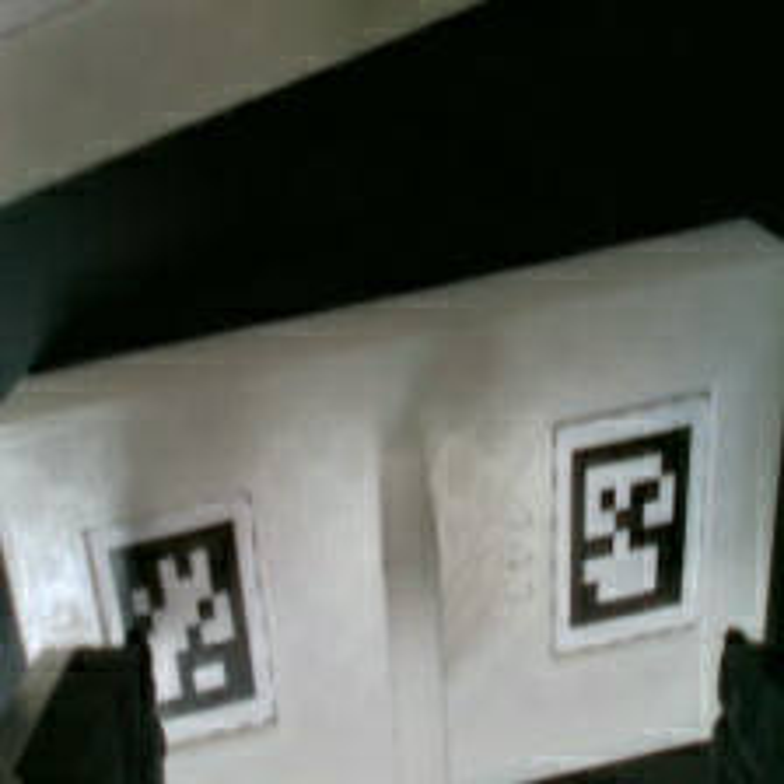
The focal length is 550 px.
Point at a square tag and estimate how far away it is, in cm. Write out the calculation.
Pixel: (631, 484)
Edge pixels: (554, 525), (701, 525)
Size in pixels = 701 - 554 = 147 px
Physical size ≈ 2.5 cm
Distance from the camera = focal length · physical size / size in pixels = 550 · 2.5 / 147 = 9.4 cm
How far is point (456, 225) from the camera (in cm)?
9.2
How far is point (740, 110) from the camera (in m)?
0.091
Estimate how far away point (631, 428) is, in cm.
8.9
